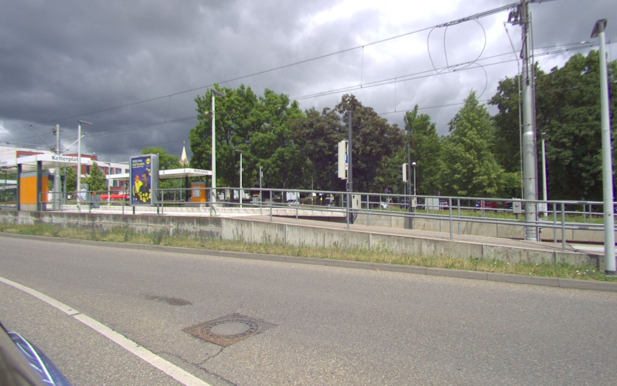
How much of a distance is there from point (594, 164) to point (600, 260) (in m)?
23.2

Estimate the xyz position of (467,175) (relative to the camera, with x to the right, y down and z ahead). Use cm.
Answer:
(1089, -116, 2331)

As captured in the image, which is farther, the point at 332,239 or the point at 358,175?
the point at 358,175

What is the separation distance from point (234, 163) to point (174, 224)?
24136 mm

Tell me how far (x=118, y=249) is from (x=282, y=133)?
898 inches

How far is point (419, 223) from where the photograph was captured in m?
16.8

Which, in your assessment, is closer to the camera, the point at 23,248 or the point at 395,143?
the point at 23,248

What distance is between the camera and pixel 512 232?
14802 millimetres

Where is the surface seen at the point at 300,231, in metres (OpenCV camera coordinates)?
(-0.22, 0.99, 8.99)

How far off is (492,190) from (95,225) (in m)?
22.2

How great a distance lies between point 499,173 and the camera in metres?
22.6

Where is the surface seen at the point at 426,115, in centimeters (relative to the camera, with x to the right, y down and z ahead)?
(1157, -735, 3335)

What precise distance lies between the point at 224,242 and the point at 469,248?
21.1 ft

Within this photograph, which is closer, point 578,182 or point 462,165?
point 462,165

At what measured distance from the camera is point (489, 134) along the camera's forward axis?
23804mm

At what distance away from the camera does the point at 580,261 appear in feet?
19.6

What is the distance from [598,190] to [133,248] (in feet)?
109

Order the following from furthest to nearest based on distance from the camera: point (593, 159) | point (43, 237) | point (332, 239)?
point (593, 159), point (43, 237), point (332, 239)

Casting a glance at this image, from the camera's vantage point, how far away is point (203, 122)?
33.9 m

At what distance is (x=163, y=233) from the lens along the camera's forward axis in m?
11.5

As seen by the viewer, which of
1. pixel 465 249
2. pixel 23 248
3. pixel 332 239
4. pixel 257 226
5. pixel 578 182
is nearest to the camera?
pixel 465 249

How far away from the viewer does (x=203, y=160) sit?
116ft

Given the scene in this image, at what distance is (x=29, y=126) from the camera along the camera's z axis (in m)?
25.7
